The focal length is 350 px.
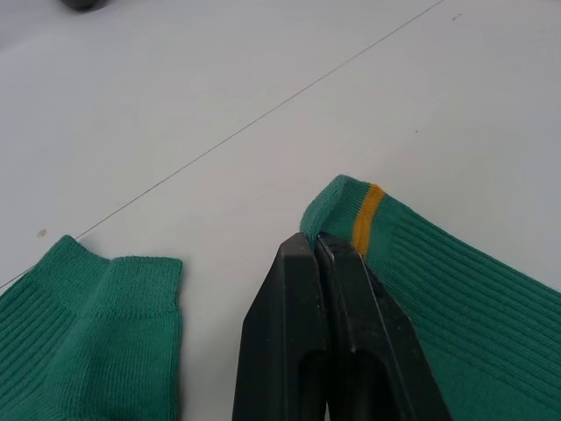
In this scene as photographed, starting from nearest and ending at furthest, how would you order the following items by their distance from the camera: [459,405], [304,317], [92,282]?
[304,317] → [459,405] → [92,282]

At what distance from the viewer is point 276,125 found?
0.21m

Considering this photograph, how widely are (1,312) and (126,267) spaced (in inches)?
1.70

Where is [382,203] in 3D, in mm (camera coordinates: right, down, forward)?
(34, -2, 115)

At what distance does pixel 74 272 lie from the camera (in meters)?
0.13

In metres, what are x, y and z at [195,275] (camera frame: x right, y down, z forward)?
(-0.036, 0.028, 0.146)

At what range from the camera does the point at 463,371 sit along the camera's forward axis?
95 mm

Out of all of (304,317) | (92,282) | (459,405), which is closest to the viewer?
(304,317)

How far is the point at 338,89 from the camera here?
0.734ft

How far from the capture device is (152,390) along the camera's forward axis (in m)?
0.10

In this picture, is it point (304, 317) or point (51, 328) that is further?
point (51, 328)

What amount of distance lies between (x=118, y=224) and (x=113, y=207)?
0.01 meters

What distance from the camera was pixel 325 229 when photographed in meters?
0.10

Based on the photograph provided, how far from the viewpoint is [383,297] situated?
0.07 metres

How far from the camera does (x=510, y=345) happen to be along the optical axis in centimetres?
9.8

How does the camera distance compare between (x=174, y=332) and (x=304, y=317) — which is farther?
(x=174, y=332)

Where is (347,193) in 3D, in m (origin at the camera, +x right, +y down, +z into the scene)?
(0.022, -0.005, 0.112)

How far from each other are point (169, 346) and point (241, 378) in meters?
0.06

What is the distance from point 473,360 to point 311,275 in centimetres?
6.3

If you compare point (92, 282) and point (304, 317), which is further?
point (92, 282)

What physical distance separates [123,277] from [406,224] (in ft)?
0.32

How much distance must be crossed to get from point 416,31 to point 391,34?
0.064 feet

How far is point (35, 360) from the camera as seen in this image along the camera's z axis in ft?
0.35
